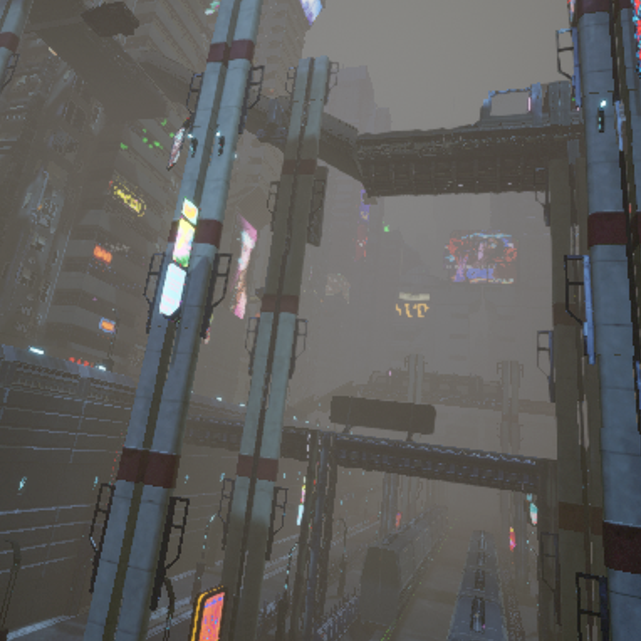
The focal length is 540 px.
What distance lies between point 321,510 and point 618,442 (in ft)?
75.2

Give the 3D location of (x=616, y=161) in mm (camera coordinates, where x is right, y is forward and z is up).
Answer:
(9522, 17429, 5213)

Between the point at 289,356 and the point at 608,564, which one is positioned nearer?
the point at 608,564

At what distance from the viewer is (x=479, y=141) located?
31.9 m

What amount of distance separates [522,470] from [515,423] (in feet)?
176

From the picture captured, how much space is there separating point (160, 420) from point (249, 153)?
64.1m

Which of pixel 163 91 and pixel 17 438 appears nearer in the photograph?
pixel 17 438

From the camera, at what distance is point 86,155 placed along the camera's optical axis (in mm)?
47993

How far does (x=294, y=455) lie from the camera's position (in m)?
36.9

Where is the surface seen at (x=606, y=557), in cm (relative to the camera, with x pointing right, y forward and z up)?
(745, 1537, -610)

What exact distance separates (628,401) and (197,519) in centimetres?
3979

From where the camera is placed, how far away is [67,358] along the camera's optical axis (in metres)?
47.9

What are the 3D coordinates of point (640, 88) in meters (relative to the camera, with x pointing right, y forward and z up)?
(10.63, 17.77, 7.84)

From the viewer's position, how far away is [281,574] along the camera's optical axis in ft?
166

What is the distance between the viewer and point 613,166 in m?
17.4

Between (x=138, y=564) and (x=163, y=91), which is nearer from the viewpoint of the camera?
(x=138, y=564)

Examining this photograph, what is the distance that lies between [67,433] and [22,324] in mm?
13715

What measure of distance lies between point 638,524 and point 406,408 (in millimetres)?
25808

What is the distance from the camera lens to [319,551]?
35600 mm

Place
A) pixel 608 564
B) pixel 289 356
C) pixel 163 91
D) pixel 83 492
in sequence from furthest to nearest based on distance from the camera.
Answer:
pixel 163 91 → pixel 83 492 → pixel 289 356 → pixel 608 564

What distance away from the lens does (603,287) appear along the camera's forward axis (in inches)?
657

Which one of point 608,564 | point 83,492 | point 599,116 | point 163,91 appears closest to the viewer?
point 608,564

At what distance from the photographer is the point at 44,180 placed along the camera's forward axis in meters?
41.8
